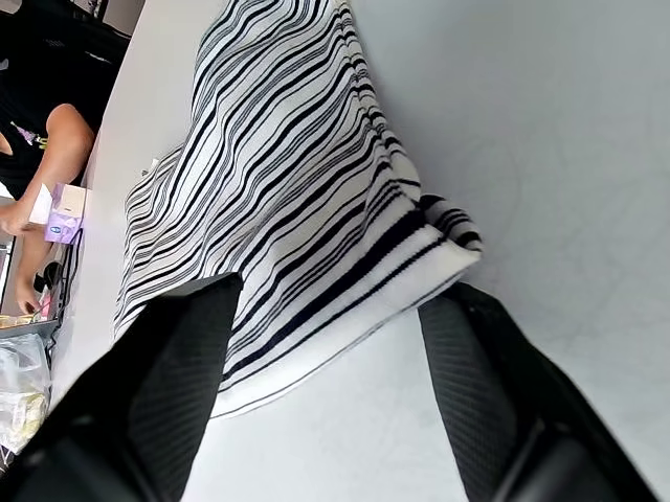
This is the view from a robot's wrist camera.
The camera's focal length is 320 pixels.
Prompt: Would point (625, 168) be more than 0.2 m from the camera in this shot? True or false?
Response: false

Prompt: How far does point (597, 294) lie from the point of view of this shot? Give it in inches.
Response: 3.1

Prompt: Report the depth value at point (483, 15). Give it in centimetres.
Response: 10.9

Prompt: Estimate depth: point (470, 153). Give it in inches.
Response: 4.0

